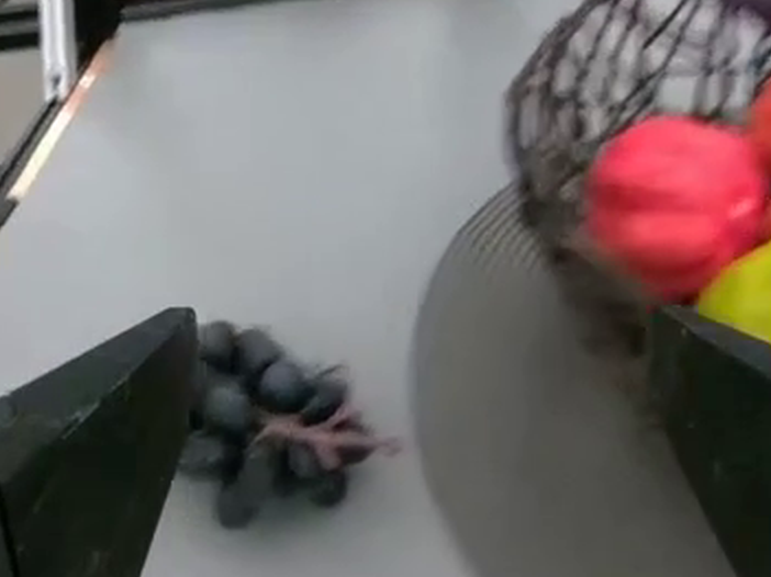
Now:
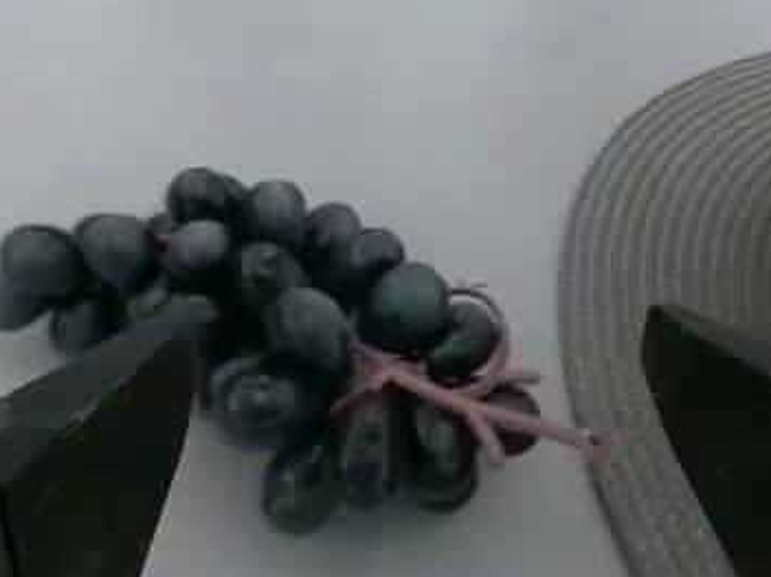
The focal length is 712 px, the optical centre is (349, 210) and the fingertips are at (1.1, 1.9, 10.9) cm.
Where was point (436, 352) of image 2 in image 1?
[304, 409]
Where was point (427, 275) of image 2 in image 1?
[288, 366]
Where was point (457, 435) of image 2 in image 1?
[311, 456]
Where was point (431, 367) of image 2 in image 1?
[304, 418]
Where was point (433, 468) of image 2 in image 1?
[301, 476]
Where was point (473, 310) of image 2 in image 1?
[324, 380]
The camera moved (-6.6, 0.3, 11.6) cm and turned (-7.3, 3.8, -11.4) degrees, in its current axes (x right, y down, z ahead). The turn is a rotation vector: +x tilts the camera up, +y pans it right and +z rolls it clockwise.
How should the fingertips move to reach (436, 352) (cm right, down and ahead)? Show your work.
In image 1: (304, 409)
Lens distortion: small
With the camera's turn undone = (304, 409) rotated by (7.3, -3.8, 11.4) degrees = (229, 299)
Shift in x = 229 - 436 = -207 px
Pixels from centre = 229 - 349 = -120 px
Depth = (focal length * move right - pixels from centre * move ahead) / shift = (712 * (-6.6) - (-120) * 11.6) / (-207) = (-4699.2 - (-1392)) / (-207) = -3307.2 / (-207) = 16.0 cm
Right of the camera = (x - centre x) * depth / focal length = (436 - 349) * 16.0 / 712 = 2.0 cm
Down from the camera = (y - centre y) * depth / focal length = (352 - 210) * 16.0 / 712 = 3.2 cm
From the fingertips = (right, down, depth) - fingertips = (2.0, 3.2, 16.0) - (1.1, 1.9, 10.9) = (0.9, 1.3, 5.1) cm
Is that point where the fingertips would close? no
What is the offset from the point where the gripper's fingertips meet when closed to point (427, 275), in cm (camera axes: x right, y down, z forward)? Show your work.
In image 1: (288, 366)
Lens distortion: small
With the camera's turn undone = (288, 366) rotated by (7.3, -3.8, 11.4) degrees = (221, 255)
Shift in x = 221 - 427 = -206 px
Pixels from centre = 221 - 349 = -128 px
Depth = (focal length * move right - pixels from centre * move ahead) / shift = (712 * (-6.6) - (-128) * 11.6) / (-206) = (-4699.2 - (-1484.8)) / (-206) = -3214.4 / (-206) = 15.6 cm
Right of the camera = (x - centre x) * depth / focal length = (427 - 349) * 15.6 / 712 = 1.7 cm
Down from the camera = (y - centre y) * depth / focal length = (275 - 210) * 15.6 / 712 = 1.4 cm
From the fingertips = (right, down, depth) - fingertips = (1.7, 1.4, 15.6) - (1.1, 1.9, 10.9) = (0.6, -0.5, 4.7) cm
Is that point where the fingertips would close? no
